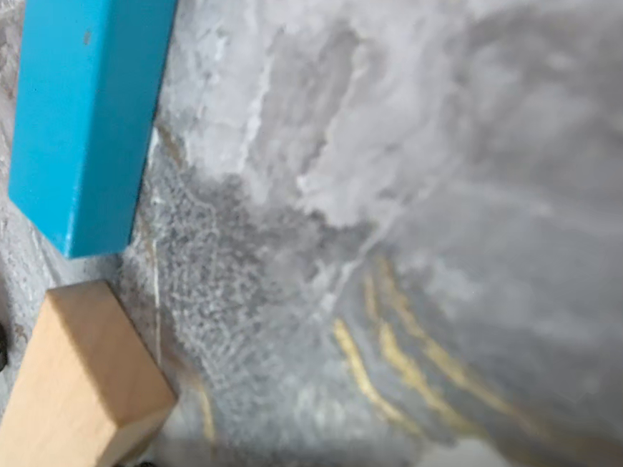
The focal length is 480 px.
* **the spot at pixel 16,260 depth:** 12.1 centimeters
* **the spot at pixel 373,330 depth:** 6.4 centimeters
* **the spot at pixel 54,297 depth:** 8.3 centimeters
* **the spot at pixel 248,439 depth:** 7.8 centimeters
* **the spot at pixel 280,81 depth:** 6.8 centimeters
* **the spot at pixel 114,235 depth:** 8.4 centimeters
